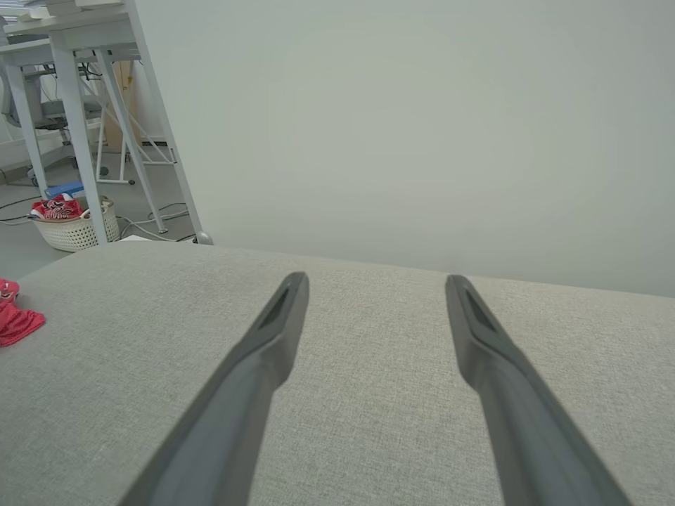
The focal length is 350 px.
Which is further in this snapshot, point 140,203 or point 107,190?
point 107,190

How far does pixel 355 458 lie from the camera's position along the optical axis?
9.44 inches

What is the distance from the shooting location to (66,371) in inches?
13.52

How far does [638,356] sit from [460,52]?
45.3cm

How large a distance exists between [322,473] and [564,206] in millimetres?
538

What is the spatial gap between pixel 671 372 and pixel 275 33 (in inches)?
27.54

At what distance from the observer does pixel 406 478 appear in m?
0.225

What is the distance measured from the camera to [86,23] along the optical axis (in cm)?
80.2

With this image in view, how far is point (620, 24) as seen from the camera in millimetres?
400

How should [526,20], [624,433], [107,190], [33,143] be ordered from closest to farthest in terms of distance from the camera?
[624,433]
[526,20]
[33,143]
[107,190]

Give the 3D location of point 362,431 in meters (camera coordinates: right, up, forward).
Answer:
(0.019, -0.134, 0.256)

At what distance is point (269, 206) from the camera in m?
0.781

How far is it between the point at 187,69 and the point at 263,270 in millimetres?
478

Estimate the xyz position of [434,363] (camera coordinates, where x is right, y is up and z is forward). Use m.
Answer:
(0.088, -0.100, 0.305)

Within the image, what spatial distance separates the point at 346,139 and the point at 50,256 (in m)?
1.413

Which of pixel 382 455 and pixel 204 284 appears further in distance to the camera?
pixel 204 284

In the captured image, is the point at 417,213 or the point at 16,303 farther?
the point at 417,213

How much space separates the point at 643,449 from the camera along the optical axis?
0.721ft

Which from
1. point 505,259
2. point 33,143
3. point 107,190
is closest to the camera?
point 505,259

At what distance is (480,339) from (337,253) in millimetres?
689

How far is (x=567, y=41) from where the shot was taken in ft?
1.420

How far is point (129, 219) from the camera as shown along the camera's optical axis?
1.725m

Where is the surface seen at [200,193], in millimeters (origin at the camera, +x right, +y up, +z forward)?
(-326, 143, 850)
